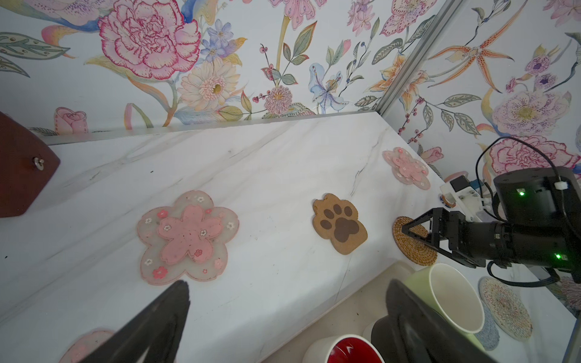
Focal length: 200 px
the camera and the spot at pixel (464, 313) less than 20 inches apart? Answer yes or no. yes
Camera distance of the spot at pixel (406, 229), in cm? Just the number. 41.3
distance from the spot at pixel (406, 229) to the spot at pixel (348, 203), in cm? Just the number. 12.3
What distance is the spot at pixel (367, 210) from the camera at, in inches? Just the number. 18.7
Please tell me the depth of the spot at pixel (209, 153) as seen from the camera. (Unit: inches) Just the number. 17.7
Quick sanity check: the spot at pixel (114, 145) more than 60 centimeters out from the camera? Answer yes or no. no
